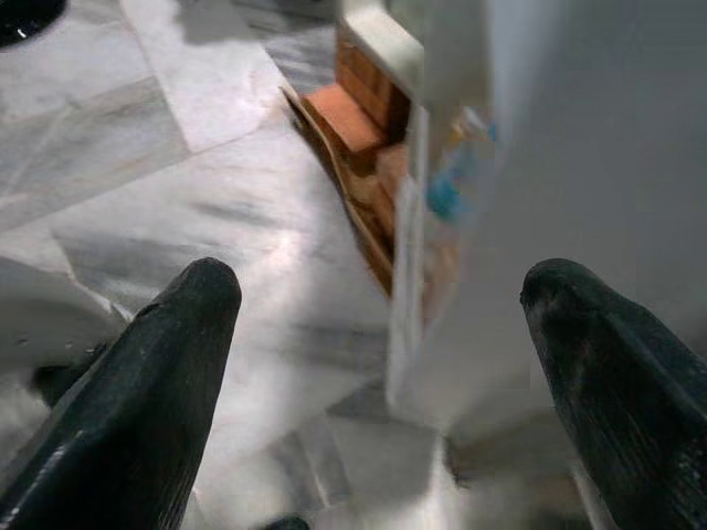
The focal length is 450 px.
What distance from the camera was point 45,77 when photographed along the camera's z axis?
105.4 cm

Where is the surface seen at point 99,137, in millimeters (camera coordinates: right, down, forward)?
(-552, -268, 973)

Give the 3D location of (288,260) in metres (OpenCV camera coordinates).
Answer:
(-0.122, -0.001, 0.848)

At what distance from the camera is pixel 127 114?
1.002 meters

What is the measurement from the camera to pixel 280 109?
3.307 feet

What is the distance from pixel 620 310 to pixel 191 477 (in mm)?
78

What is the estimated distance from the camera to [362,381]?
744mm

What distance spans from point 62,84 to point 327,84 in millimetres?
618

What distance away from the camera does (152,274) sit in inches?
32.80

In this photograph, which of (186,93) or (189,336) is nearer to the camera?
(189,336)

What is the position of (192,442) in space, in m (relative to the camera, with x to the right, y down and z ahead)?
(-0.027, 0.030, 0.074)

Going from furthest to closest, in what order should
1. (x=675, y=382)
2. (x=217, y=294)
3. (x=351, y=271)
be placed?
(x=351, y=271), (x=217, y=294), (x=675, y=382)

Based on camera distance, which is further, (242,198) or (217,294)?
(242,198)

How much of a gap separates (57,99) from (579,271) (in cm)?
123.5

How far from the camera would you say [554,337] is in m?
0.089

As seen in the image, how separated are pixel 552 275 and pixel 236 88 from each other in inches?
42.30

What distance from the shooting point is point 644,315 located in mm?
74

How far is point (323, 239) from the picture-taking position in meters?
0.866

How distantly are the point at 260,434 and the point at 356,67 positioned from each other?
2.234ft

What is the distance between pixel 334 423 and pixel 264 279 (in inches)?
11.24

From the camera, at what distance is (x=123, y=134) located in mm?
978

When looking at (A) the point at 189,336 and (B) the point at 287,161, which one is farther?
(B) the point at 287,161

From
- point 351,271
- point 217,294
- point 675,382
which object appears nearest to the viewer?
point 675,382
